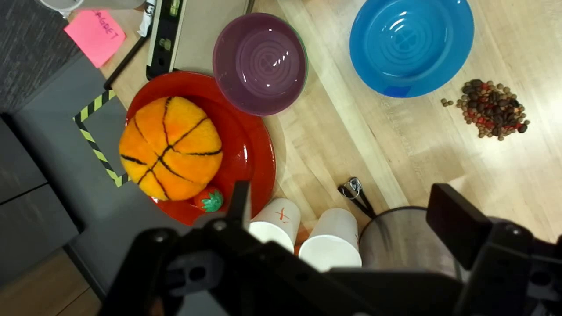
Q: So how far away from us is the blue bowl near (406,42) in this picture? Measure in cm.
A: 37.5 cm.
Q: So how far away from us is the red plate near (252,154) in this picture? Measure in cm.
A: 48.9 cm.
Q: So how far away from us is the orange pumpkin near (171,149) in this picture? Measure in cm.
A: 41.5 cm.
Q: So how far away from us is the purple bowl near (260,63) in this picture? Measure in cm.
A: 43.0 cm.
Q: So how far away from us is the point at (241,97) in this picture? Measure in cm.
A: 42.5 cm.
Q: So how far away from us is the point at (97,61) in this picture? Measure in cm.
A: 50.9 cm.
